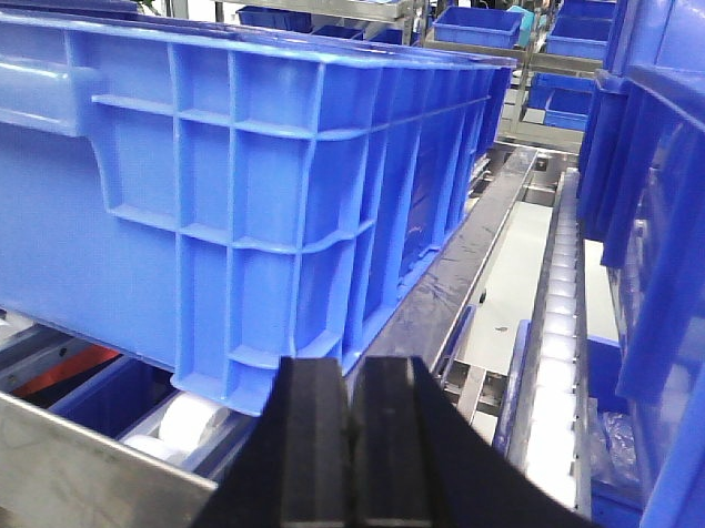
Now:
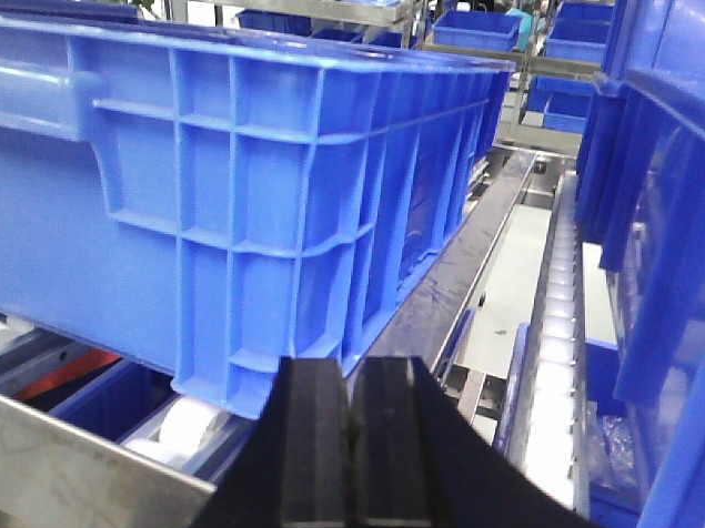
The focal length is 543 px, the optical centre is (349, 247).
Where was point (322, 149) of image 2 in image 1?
[322, 144]
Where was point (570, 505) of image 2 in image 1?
[571, 503]
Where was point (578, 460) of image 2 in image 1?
[580, 458]
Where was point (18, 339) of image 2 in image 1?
[17, 335]
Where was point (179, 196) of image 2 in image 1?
[178, 192]
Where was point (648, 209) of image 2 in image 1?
[651, 206]
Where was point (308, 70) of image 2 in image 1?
[308, 65]
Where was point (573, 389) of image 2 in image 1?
[574, 386]
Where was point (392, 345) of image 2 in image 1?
[393, 342]
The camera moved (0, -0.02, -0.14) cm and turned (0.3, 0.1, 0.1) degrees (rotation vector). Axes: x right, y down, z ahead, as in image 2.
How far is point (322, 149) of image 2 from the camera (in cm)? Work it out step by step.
Match in image 1: (322, 144)
Lens distortion: small
With the camera's turn undone = (322, 144) rotated by (-0.3, -0.1, -0.1) degrees = (321, 147)
Parallax in y = 147 − 149 = -2 px, too small to triangulate
Depth by eye ≈ 21.3 cm
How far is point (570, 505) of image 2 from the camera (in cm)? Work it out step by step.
Match in image 1: (571, 503)
Lens distortion: small
With the camera's turn undone = (571, 503) rotated by (-0.3, -0.1, -0.1) degrees = (571, 506)
Parallax in x = 571 − 570 = 1 px, too small to triangulate
Depth by eye ≈ 26.0 cm
